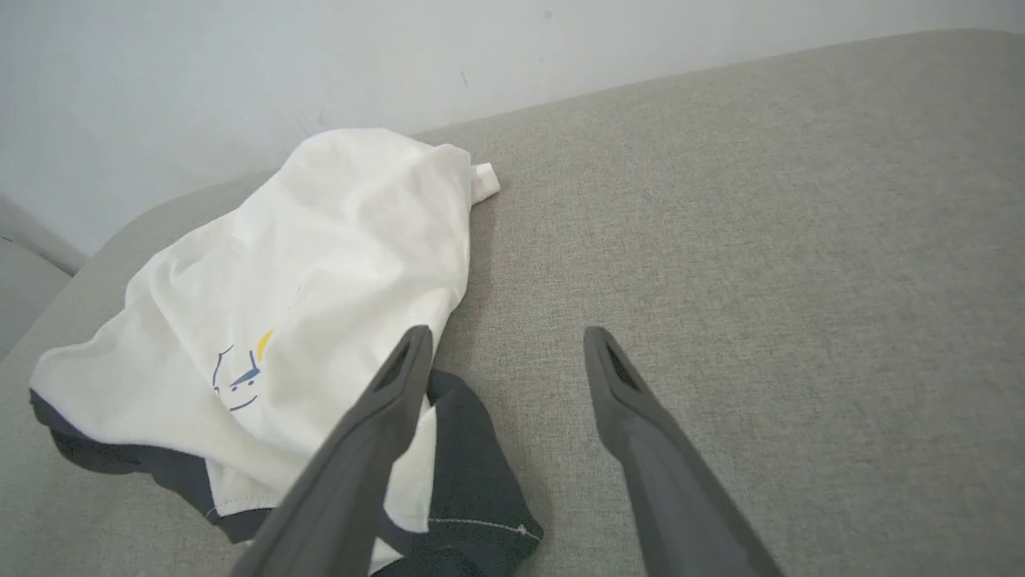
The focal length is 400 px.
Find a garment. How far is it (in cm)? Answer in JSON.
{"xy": [226, 369], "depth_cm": 21.4}
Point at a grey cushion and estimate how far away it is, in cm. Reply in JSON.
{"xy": [756, 211], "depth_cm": 22.1}
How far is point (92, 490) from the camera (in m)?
0.23
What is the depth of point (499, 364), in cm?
20.1
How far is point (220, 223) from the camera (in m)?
0.30
